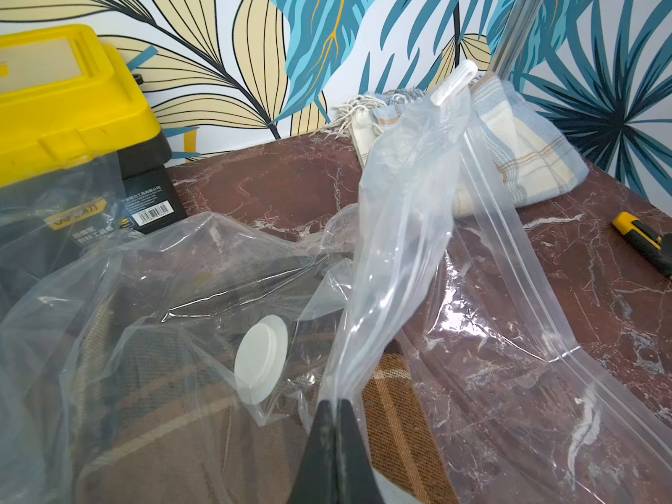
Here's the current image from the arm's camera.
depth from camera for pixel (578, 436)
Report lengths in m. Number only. 0.272
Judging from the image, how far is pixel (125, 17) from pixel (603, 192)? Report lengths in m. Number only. 0.732
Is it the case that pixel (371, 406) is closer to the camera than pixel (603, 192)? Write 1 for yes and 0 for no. 1
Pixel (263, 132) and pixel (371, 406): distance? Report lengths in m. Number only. 0.462
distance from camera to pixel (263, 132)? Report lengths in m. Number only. 0.517
